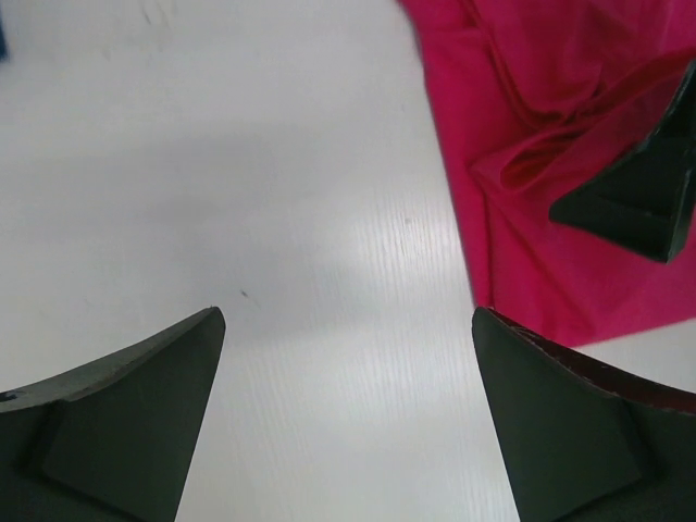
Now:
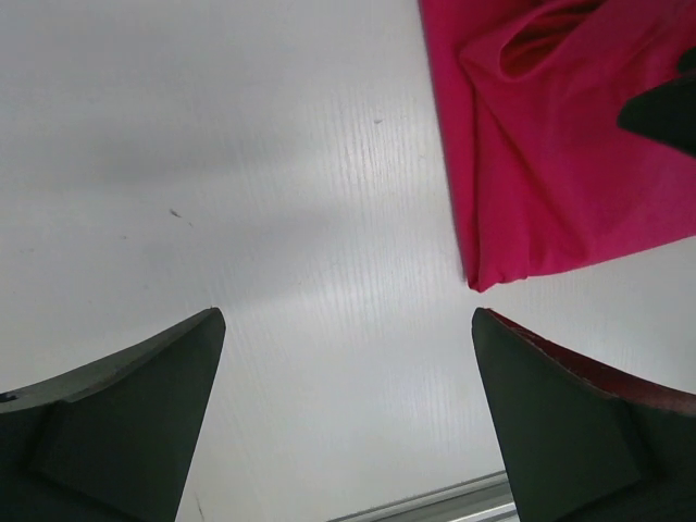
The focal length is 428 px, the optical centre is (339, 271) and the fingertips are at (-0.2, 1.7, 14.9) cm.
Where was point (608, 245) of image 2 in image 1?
[612, 324]
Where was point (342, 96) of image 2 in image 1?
[378, 200]
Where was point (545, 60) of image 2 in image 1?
[539, 174]
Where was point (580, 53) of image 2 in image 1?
[569, 167]
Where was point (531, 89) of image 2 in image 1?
[531, 195]
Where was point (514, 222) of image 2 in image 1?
[527, 301]
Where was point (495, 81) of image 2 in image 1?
[499, 190]
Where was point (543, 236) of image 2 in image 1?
[554, 315]
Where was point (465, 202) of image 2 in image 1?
[482, 279]
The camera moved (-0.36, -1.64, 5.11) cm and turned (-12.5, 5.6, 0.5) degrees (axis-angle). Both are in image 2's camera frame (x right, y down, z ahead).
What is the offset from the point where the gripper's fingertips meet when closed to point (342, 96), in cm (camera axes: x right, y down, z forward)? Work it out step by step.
Same point in image 1: (378, 200)
Lens distortion: small
With the camera's turn undone = (378, 200) rotated by (12.5, -5.6, -0.5) degrees = (336, 99)
Disparity in x = 336 - 342 = -6 px, too small to triangulate
Depth by eye ~ 25.2 cm
Right of the camera = (x - centre x) * depth / focal length = (342 - 339) * 25.2 / 428 = 0.2 cm
Down from the camera = (y - centre y) * depth / focal length = (96 - 271) * 25.2 / 428 = -10.3 cm
Offset = (right, down, depth) - fingertips = (0.2, -10.3, 25.2) - (-0.2, 1.7, 14.9) = (0.4, -12.0, 10.3) cm
Between the fingers? no
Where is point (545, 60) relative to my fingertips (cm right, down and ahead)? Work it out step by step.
Same point in image 1: (539, 174)
Lens distortion: small
With the camera's turn undone = (539, 174) rotated by (12.5, -5.6, -0.5) degrees = (502, 74)
Disparity in x = 502 - 545 = -43 px
Pixels from centre = 502 - 339 = 163 px
Depth = (focal length * move right - pixels from centre * move ahead) / disparity = (428 * (-0.36) - 163 * 5.11) / (-43) = (-154.08 - 832.93) / (-43) = -987.01 / (-43) = 23.0 cm
Right of the camera ~ 11.4 cm
Down from the camera ~ -11.7 cm
Offset = (right, down, depth) - fingertips = (11.4, -11.7, 23.0) - (-0.2, 1.7, 14.9) = (11.6, -13.4, 8.1) cm
Between the fingers? no
